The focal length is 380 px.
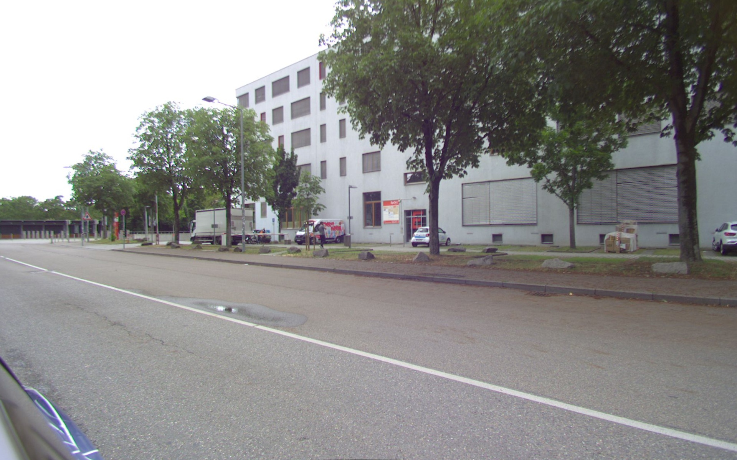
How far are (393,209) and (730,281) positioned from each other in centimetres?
2792

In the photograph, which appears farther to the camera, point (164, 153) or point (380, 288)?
point (164, 153)

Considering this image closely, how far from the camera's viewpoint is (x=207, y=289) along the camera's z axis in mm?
10049

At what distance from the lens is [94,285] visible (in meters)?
11.5

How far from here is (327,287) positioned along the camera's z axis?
1020cm

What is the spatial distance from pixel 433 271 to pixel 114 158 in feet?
170

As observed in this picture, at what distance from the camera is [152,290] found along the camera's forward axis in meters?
10.2

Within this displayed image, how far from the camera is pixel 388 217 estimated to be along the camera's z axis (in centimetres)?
3611

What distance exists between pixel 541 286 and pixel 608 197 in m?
20.1

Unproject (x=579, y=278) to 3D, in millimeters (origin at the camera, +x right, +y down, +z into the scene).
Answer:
(5529, 1239, 9797)

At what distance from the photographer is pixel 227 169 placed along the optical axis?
80.8ft

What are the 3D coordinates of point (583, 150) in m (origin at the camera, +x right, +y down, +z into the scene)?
(12.30, -4.26, 21.33)

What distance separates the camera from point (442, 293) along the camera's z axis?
8.83 m

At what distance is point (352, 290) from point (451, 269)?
14.6 feet

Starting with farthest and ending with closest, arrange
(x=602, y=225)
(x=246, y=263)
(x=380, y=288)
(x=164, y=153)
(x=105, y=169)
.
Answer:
(x=105, y=169)
(x=164, y=153)
(x=602, y=225)
(x=246, y=263)
(x=380, y=288)

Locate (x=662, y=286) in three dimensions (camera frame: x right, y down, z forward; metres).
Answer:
(6.43, 1.20, 8.22)

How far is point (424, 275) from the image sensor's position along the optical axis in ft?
36.8

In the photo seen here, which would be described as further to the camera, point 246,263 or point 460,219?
point 460,219

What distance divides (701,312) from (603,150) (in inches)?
737

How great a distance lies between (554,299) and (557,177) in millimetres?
19617

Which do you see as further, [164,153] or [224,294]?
[164,153]

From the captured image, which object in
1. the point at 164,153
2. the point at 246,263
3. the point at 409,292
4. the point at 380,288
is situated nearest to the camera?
the point at 409,292

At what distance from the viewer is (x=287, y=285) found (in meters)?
10.8
